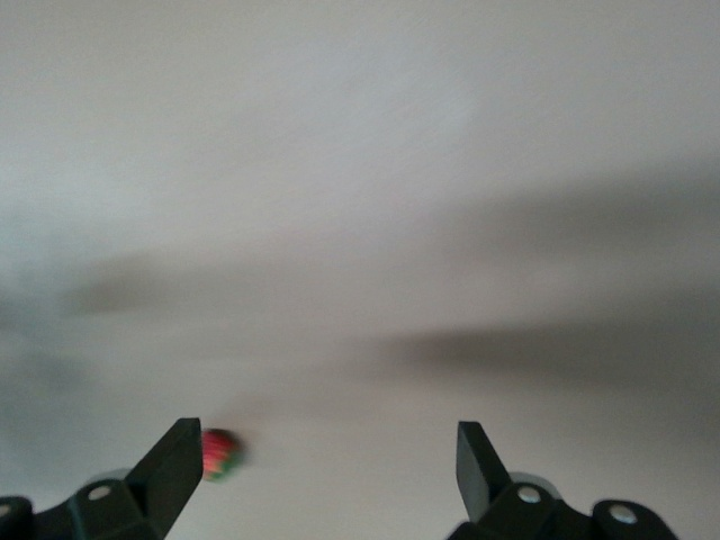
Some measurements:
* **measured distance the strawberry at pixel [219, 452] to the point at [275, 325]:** 11.4 centimetres
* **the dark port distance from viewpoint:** not in this picture
